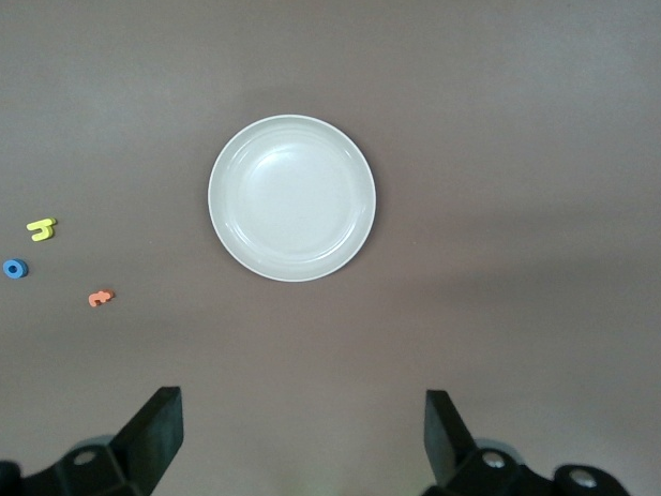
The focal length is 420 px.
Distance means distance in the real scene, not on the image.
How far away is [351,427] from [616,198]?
461mm

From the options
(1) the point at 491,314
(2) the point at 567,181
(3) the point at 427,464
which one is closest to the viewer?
(2) the point at 567,181

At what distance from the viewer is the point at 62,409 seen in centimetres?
59.7

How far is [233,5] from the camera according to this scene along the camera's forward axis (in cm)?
46.2

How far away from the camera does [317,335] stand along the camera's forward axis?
0.558m

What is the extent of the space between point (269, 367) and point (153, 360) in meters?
0.161

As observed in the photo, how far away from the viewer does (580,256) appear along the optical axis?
52.0cm

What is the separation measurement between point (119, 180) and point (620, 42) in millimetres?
611

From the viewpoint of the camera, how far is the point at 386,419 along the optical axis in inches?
23.05

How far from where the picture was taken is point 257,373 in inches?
22.62

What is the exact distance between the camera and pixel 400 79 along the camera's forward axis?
47.7 centimetres

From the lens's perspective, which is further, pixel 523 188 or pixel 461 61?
pixel 523 188

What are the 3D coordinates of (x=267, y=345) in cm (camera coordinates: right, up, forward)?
(-8.6, -13.2, 56.4)

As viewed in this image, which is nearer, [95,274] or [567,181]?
[567,181]

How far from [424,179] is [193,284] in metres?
0.326

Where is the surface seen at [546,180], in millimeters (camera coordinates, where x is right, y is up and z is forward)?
(264, 82, 500)

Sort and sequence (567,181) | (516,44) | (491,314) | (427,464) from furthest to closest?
(427,464)
(491,314)
(567,181)
(516,44)

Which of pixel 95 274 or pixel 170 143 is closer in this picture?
pixel 170 143

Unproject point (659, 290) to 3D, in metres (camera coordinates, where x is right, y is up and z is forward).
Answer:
(0.426, -0.056, 0.528)

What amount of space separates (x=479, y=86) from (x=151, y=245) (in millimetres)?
447

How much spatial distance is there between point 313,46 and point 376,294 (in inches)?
12.14

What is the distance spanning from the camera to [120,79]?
48.5cm

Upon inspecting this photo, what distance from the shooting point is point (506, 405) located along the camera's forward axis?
574mm
